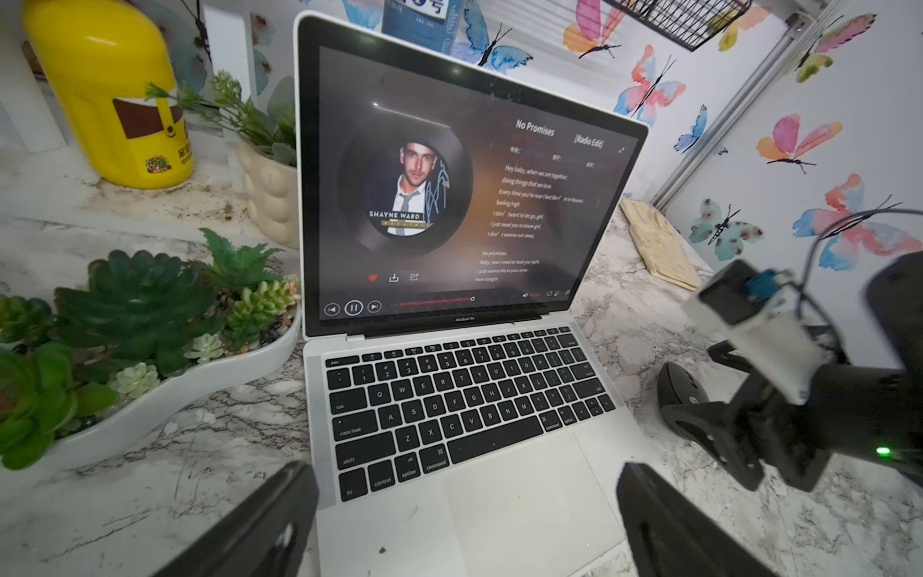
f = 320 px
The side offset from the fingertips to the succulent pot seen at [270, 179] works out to 15.7 centimeters left.
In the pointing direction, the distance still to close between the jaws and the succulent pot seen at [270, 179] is 21.0 centimeters.
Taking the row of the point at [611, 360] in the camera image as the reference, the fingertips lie below it.
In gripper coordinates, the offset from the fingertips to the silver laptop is 0.2 centimeters left, 5.1 centimeters up and 20.8 centimeters forward.
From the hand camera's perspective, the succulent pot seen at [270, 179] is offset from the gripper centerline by 4.8 centimeters up.
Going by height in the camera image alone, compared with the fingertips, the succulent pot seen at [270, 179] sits higher.
